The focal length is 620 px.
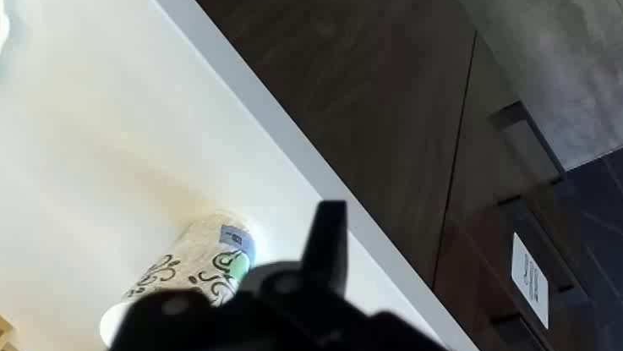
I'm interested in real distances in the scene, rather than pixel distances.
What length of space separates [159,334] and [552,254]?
87.3cm

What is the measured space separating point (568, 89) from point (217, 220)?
995 mm

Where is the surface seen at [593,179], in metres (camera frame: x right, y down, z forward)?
(0.652, 0.011, 1.363)

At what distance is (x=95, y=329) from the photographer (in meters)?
0.654

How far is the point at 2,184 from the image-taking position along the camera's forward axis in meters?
0.569

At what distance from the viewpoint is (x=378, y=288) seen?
1.707ft

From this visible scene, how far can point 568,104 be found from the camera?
1277 mm

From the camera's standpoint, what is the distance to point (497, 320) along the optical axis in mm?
684

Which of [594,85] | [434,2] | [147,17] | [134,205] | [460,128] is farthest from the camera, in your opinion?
[594,85]

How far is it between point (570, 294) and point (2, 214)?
75.2 cm

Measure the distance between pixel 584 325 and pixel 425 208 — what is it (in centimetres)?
47.4

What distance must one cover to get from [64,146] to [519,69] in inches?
39.14

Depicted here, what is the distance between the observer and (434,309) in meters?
0.553

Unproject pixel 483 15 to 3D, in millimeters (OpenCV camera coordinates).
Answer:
(350, -326, 1219)

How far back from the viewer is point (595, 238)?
1.454 metres

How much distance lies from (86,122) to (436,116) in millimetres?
459

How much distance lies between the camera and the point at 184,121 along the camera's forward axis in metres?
0.476

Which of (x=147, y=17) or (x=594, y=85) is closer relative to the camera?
(x=147, y=17)

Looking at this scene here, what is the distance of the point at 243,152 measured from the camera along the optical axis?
47.7cm

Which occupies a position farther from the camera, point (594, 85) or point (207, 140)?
point (594, 85)

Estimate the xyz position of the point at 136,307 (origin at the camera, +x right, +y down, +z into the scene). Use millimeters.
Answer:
(-30, 23, 114)

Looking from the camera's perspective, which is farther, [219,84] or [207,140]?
[207,140]

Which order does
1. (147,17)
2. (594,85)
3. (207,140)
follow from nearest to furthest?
1. (147,17)
2. (207,140)
3. (594,85)
